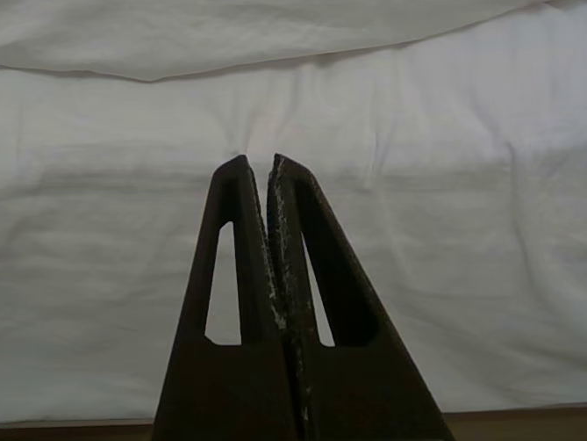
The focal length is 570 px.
* **camera-to-point (149, 111) distance:** 30.0 cm
* **camera-to-point (456, 316) distance:** 38.1 cm
* **camera-to-point (452, 83) distance:** 32.8 cm
* **camera-to-point (294, 148) distance:** 30.9 cm
